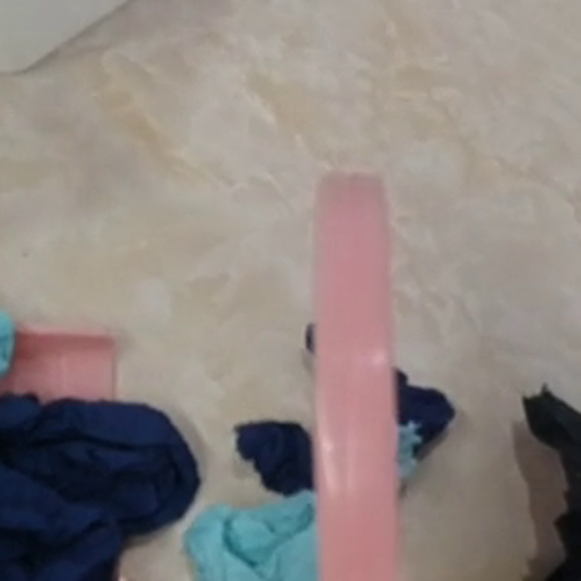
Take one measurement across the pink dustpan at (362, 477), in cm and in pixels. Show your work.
Physical size: about 1.0 cm
Opposite edges: (316, 479), (396, 477)
Size in the image = sqrt((396 - 316)^2 + (479 - 477)^2) = 80 px
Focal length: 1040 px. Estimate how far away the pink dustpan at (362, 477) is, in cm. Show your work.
Depth = focal length * physical size / size in the image = 1040 * 1.0 / 80 = 13.0 cm
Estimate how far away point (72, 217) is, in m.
0.35
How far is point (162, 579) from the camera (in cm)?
29.4
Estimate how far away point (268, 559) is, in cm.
28.5
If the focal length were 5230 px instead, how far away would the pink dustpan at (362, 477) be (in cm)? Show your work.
Depth = focal length * physical size / size in the image = 5230 * 1.0 / 80 = 65.4 cm
